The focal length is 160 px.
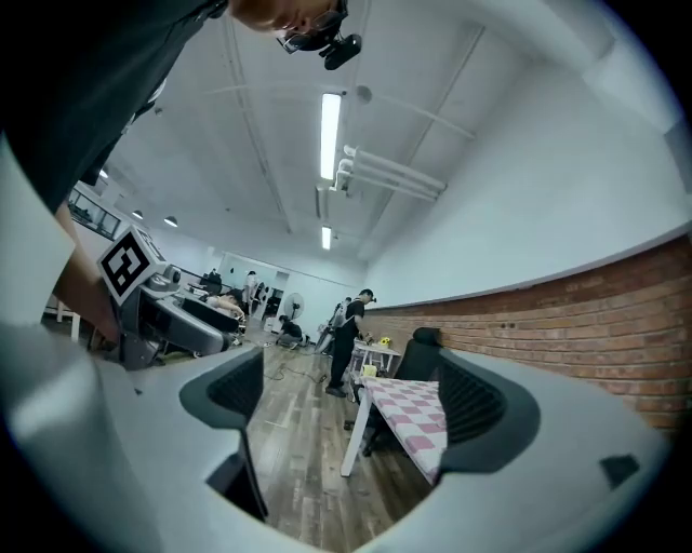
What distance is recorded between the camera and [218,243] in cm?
447.1

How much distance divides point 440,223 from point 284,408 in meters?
2.674

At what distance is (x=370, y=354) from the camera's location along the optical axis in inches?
81.43

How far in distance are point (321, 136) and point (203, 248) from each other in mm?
5174

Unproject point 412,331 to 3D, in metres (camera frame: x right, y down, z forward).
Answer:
(0.869, 0.756, 1.990)

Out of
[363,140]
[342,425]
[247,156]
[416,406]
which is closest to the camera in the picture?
[416,406]

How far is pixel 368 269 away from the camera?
5.437 metres

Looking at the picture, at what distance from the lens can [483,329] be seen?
3.147ft

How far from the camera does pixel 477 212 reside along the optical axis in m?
1.124

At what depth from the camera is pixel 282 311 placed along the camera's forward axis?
4840 millimetres

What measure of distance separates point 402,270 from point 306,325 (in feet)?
11.728

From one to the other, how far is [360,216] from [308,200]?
4.315 feet

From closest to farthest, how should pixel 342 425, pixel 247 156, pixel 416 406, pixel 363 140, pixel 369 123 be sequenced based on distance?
1. pixel 416 406
2. pixel 342 425
3. pixel 369 123
4. pixel 363 140
5. pixel 247 156

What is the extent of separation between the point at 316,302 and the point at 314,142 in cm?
418.9

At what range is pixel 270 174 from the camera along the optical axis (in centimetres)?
291.9

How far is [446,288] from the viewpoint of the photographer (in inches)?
54.13

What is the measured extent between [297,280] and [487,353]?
16.177 ft

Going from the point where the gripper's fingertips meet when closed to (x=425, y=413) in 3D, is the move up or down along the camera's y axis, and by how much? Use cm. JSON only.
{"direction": "down", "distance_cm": 51.3}

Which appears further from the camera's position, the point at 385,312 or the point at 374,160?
the point at 385,312

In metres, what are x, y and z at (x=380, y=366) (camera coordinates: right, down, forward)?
(0.465, 1.287, 2.047)

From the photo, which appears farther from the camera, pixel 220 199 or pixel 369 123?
pixel 220 199

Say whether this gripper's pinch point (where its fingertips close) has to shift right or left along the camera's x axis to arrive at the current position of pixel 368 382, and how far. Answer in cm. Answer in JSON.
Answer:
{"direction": "right", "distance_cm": 12.8}

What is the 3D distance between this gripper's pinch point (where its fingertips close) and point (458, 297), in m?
1.473

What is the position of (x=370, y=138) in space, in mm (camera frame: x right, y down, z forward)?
(323, -1820, 1813)

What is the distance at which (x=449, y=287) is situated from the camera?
133.4cm

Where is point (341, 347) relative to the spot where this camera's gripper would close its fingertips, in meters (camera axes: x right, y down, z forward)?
(-0.068, 1.007, 2.117)

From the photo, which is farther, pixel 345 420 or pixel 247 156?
pixel 247 156
